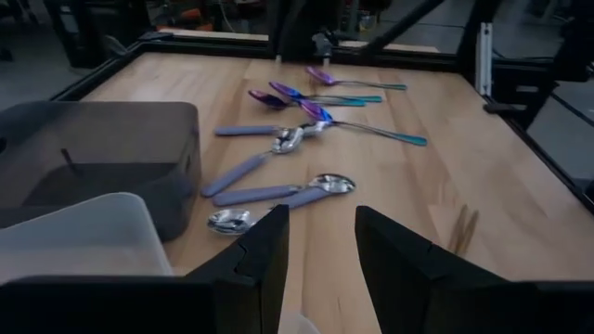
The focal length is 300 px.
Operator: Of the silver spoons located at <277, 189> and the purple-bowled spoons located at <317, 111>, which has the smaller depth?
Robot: silver spoons
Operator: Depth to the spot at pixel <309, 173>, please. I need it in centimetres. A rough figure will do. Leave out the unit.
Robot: 38
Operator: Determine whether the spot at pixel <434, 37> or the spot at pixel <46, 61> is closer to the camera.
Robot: spot at pixel <46, 61>
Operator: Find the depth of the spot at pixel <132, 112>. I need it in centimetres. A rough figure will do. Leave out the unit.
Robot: 34
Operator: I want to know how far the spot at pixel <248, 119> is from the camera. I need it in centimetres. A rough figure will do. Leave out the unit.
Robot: 48
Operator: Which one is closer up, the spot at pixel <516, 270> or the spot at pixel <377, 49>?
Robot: spot at pixel <516, 270>
